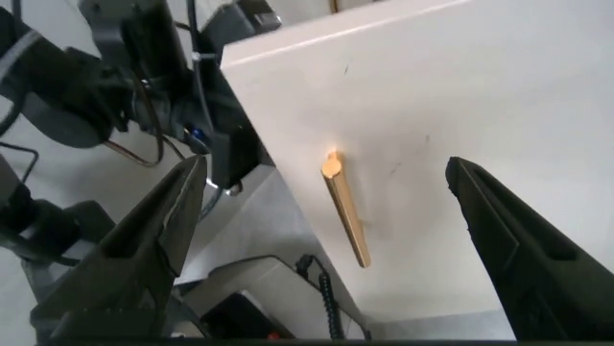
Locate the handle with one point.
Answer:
(345, 206)

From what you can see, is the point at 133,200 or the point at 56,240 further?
the point at 133,200

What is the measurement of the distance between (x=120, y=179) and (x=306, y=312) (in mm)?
492

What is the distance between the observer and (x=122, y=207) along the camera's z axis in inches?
28.39

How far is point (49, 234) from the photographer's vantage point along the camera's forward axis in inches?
17.40

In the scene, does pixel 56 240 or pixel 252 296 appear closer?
pixel 56 240

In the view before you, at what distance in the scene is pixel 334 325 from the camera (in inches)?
21.27

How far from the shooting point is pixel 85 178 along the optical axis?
2.062ft

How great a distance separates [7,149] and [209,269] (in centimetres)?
58.9

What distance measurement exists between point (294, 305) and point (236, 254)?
404 mm

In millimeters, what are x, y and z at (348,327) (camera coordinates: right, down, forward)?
(74, 276, 549)

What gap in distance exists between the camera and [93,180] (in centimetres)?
64.2

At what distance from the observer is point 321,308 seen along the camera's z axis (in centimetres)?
59.2

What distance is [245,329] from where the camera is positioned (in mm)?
591

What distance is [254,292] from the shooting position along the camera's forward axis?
2.066 ft

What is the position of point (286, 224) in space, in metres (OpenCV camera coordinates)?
(-0.064, 0.164, 0.965)

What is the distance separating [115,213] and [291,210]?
1.569 feet
